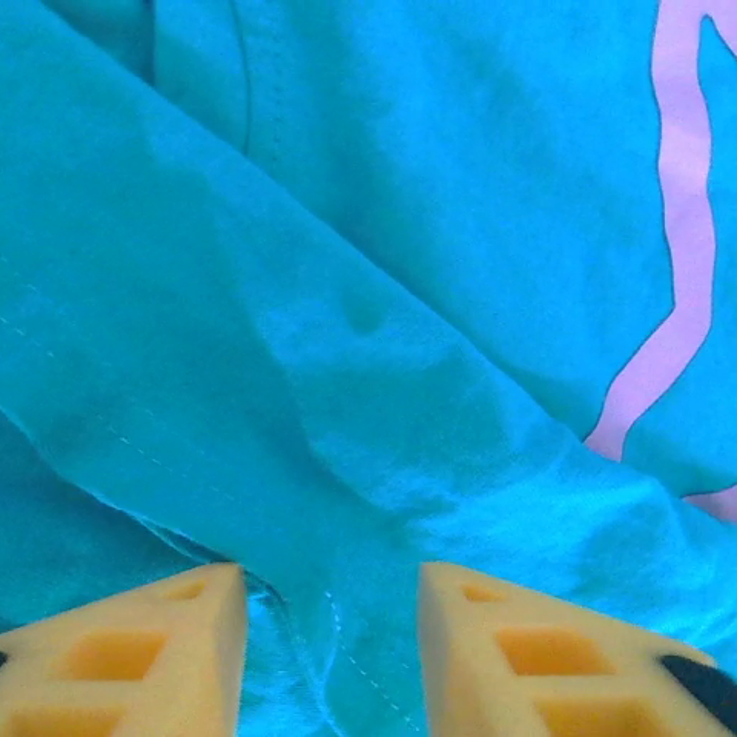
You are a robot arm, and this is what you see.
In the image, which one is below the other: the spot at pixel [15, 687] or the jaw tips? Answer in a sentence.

The spot at pixel [15, 687] appears below the jaw tips in the image.

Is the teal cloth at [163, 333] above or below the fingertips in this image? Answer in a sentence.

The teal cloth at [163, 333] appears above the fingertips in the image.

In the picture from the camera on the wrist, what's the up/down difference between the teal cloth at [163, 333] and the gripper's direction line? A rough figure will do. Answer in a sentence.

To line the gripper up with the teal cloth in its own frame, it must move 3 cm up.

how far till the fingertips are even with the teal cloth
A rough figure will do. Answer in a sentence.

Measured along the approach axis, the fingertips are short of the teal cloth by 2 cm.

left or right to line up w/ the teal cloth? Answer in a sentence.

Measured against the claw, the teal cloth lies left.

